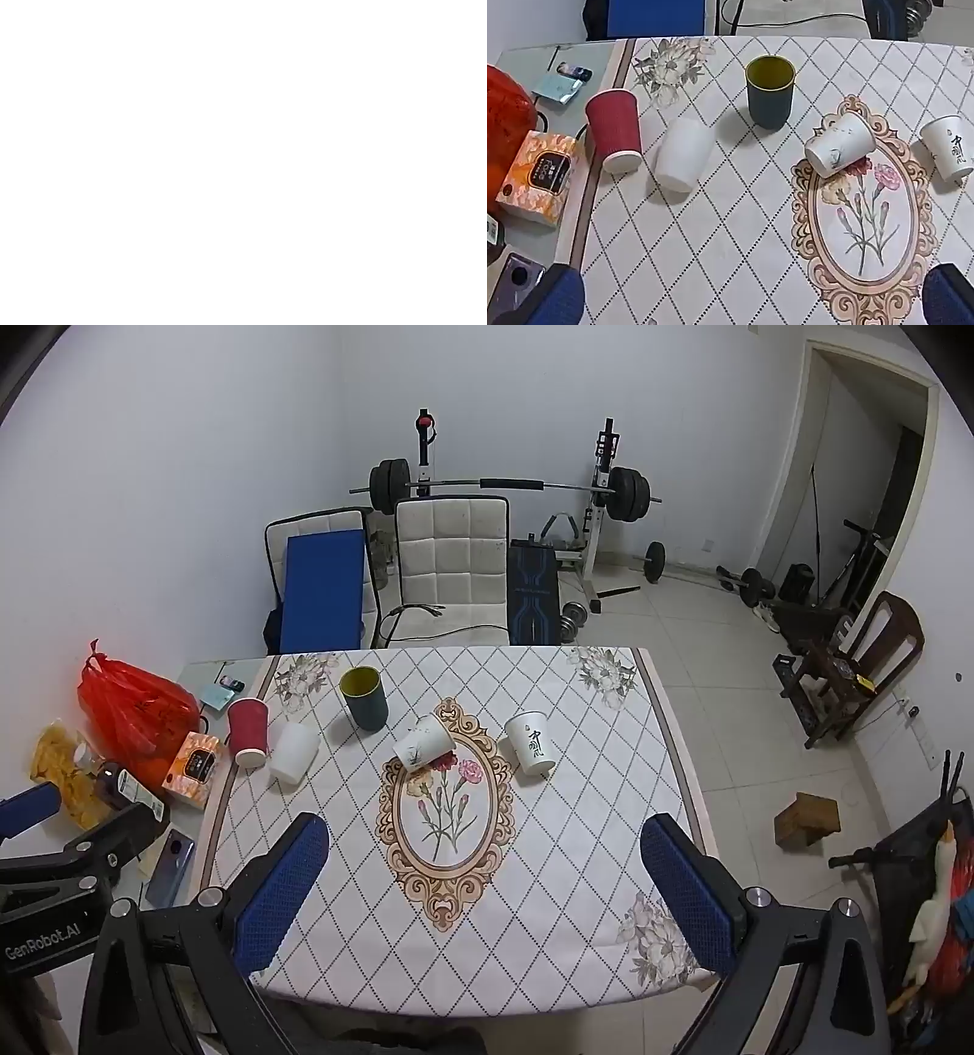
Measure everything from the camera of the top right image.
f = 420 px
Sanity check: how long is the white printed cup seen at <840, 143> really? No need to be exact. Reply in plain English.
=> It's about 10 cm long.
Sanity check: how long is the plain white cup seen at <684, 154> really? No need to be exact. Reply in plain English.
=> It's about 11 cm long.
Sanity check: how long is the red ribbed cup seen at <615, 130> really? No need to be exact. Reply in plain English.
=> It's about 13 cm long.
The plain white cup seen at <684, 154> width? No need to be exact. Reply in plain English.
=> Roughly 7 cm.
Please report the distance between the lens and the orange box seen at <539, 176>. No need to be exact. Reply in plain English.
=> Estimated at 56 cm.
